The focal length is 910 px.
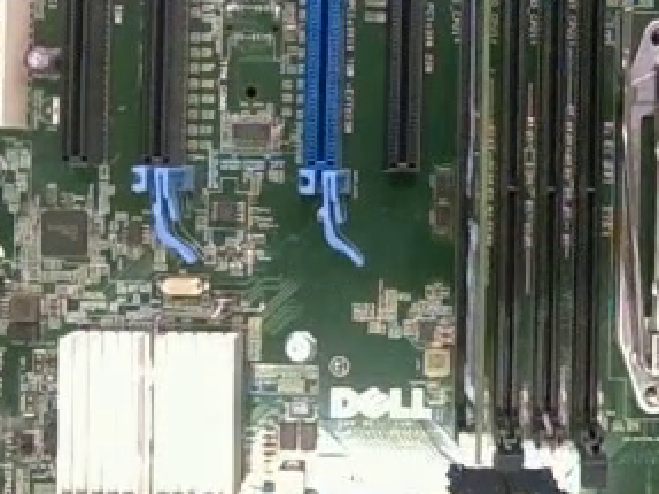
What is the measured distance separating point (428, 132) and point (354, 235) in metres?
0.034

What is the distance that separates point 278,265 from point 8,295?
71 mm

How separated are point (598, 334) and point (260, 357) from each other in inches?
3.52

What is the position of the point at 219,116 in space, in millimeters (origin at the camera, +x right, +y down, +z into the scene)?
(-29, -35, 243)

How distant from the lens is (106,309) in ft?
0.821

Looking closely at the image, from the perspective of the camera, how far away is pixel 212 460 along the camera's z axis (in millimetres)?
242

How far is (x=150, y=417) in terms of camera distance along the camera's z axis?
0.242 meters

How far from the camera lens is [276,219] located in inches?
9.59

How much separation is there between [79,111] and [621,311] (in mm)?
151

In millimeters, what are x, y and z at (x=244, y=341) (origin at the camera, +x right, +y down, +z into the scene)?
(-22, 24, 247)

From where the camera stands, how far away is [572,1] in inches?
9.02

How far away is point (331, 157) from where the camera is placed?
0.763ft

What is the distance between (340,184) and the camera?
234mm

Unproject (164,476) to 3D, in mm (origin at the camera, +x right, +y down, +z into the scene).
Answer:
(-41, 58, 243)

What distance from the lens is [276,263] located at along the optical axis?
0.244m

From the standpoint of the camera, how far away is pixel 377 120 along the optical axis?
23.8 cm

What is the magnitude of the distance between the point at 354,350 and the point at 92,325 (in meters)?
0.069
